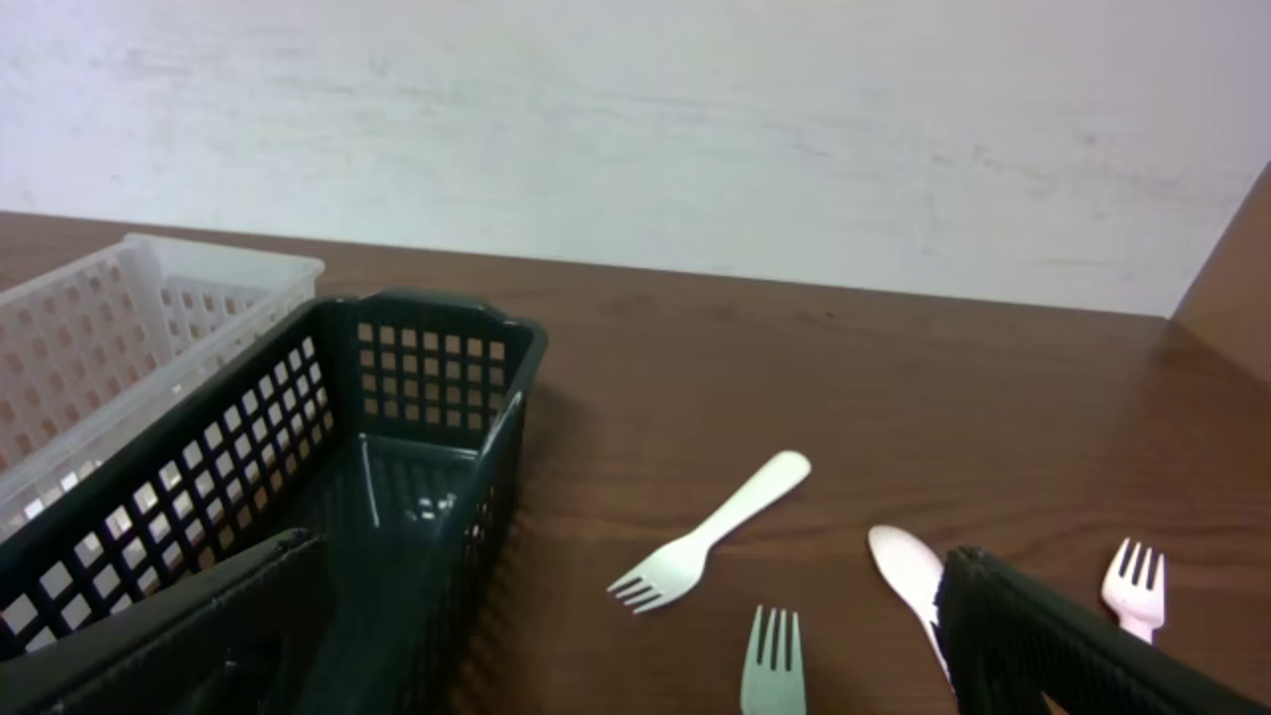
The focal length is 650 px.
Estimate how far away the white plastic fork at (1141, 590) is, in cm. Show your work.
True span ≈ 3.1 cm
Edges: (1103, 590), (1164, 590)
Apparent span = 1164 - 1103 = 61 px
Distance from the camera = focal length × true span / apparent span = 650 × 3.1 / 61 = 33.0 cm
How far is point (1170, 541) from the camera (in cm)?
36.0
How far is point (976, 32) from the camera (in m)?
0.505
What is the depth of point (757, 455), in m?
0.394
